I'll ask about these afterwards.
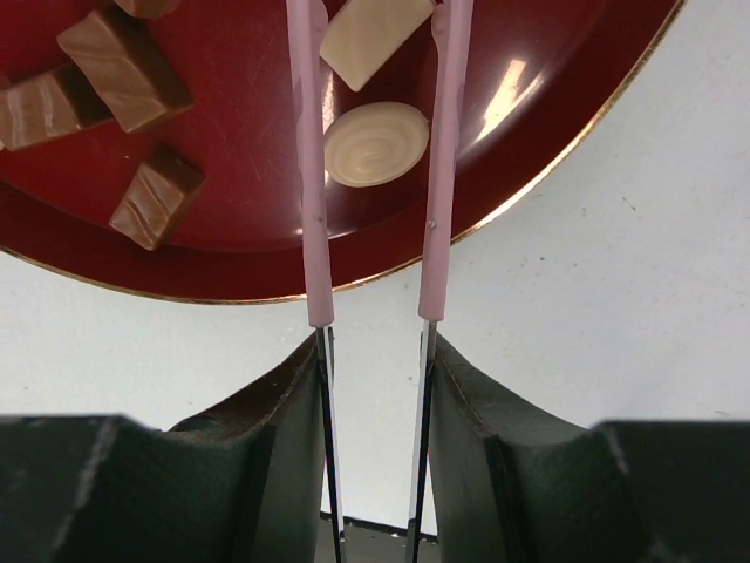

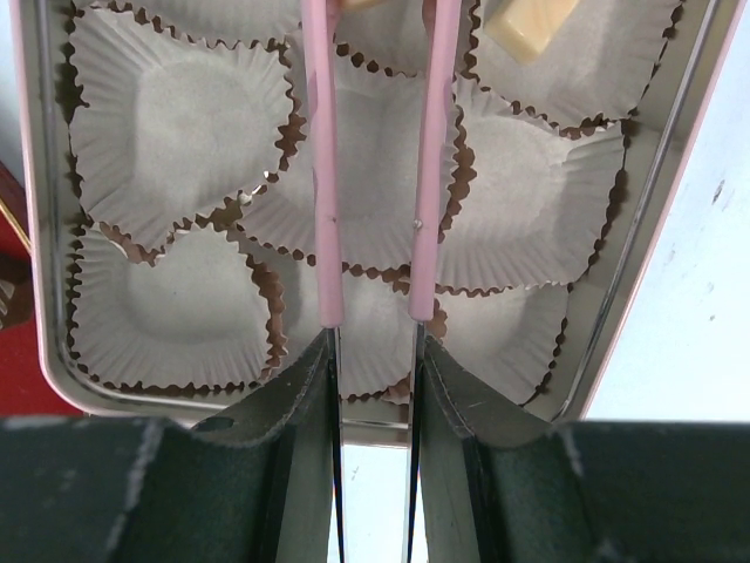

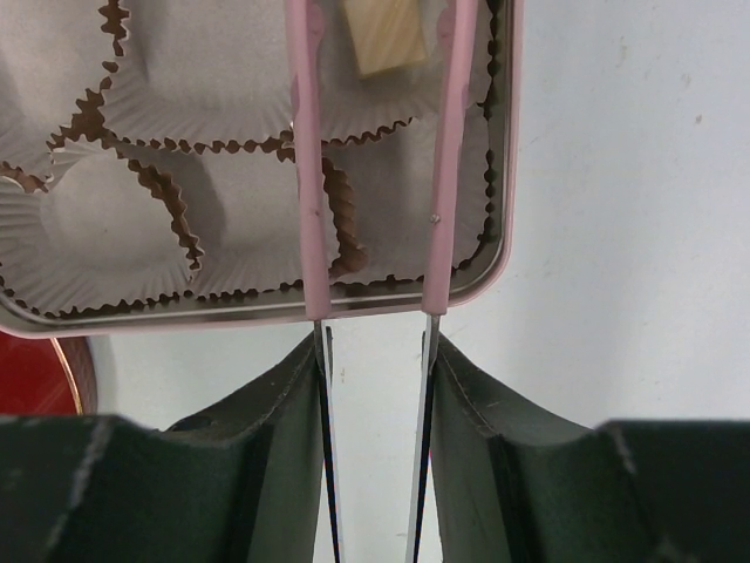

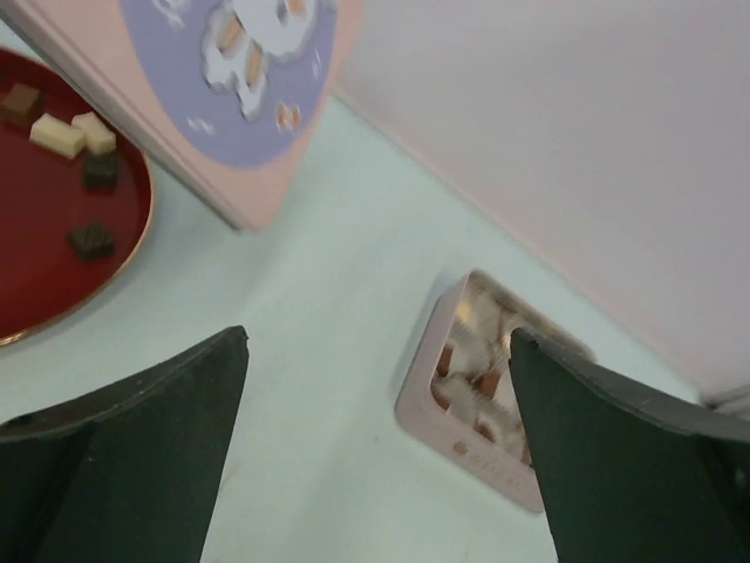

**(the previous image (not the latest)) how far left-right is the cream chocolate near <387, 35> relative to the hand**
right: 0.3 centimetres

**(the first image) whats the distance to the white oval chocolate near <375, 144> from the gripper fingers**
approximately 6.3 centimetres

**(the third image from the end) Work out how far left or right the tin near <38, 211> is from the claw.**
left: 9.4 centimetres

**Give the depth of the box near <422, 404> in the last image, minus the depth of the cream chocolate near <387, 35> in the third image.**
23.4 centimetres

